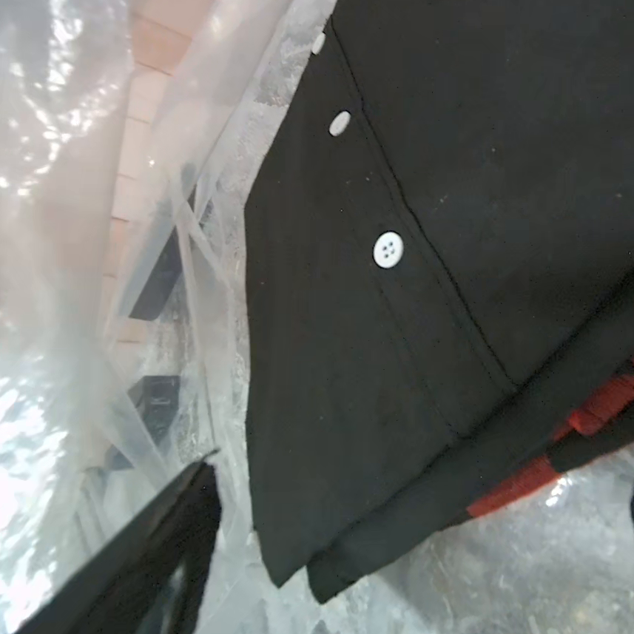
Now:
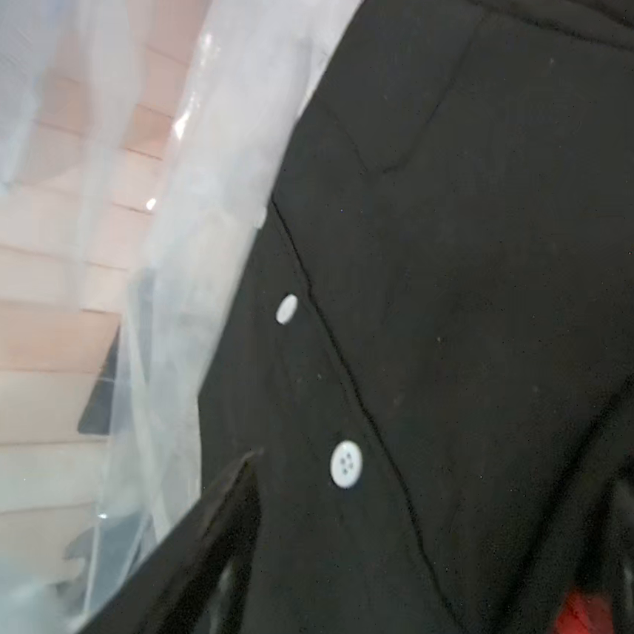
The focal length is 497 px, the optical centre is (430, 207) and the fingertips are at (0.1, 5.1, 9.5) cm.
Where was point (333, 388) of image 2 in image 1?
[379, 188]
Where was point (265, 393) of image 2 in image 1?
[312, 195]
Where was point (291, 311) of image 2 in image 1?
[343, 125]
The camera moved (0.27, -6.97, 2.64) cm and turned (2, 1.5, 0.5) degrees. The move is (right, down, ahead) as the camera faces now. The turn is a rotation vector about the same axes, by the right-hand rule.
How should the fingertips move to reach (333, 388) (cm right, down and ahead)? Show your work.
Same point in image 1: (379, 188)
Lens distortion: small, but non-square pixels can throw off triangulation
Estimated depth ≈ 17.4 cm
Right of the camera ≈ -3.4 cm
Down from the camera ≈ 5.9 cm
From the fingertips = (right, down, depth) − fingertips = (-3.4, 5.9, 17.4) − (0.1, 5.1, 9.5) = (-3.5, 0.8, 7.9) cm
Between the fingers? no
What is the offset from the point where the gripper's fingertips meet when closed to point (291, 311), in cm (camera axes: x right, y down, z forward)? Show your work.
Same point in image 1: (343, 125)
Lens distortion: small, but non-square pixels can throw off triangulation
Estimated depth ≈ 20.7 cm
Right of the camera ≈ -5.8 cm
Down from the camera ≈ 4.0 cm
From the fingertips = (right, down, depth) − fingertips = (-5.8, 4.0, 20.7) − (0.1, 5.1, 9.5) = (-5.9, -1.1, 11.2) cm
Between the fingers? no
